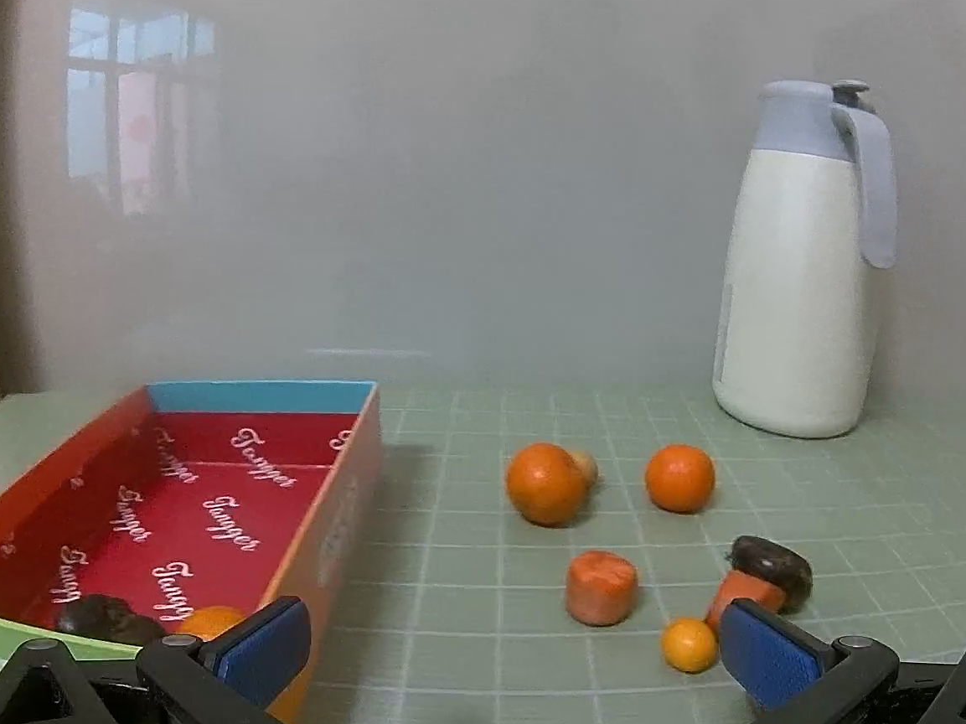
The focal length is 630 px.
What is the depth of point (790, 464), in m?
0.400
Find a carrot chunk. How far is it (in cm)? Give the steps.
Location: (600, 586)
Opposite edges: (600, 627), (604, 551)
Span in the image = √((604 − 600)² + (627 − 551)²) = 76 px
True span ≈ 3.3 cm
Distance = focal length × true span / span in the image = 630 × 3.3 / 76 = 27.4 cm
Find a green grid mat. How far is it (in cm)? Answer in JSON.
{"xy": [483, 693], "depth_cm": 22.3}
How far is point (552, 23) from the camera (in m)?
0.428
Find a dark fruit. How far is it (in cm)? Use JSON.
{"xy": [99, 614], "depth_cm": 19.6}
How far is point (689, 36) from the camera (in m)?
0.428
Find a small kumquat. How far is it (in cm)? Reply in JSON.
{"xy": [689, 645], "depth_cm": 22.6}
